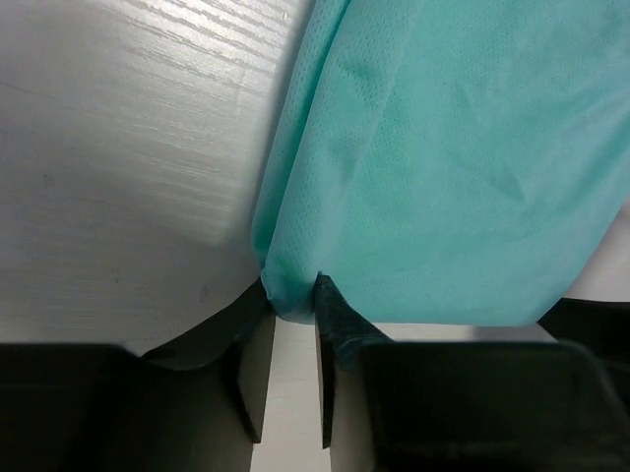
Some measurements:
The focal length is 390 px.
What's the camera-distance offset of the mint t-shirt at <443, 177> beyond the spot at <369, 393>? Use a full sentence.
Compared with the spot at <369, 393>, the mint t-shirt at <443, 177> is farther from the lens by 12 centimeters.

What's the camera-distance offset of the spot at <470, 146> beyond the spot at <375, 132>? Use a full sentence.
Compared with the spot at <375, 132>, the spot at <470, 146> is farther from the lens by 2 centimeters.

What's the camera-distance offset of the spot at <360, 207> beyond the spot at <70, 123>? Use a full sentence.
Compared with the spot at <70, 123>, the spot at <360, 207> is farther from the lens by 5 centimeters.

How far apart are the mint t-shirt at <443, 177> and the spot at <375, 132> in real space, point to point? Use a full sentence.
A straight line from the mint t-shirt at <443, 177> to the spot at <375, 132> would be 4 centimeters long.

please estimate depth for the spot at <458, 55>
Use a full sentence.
The depth of the spot at <458, 55> is 13 centimeters.

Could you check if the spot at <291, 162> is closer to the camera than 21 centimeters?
yes

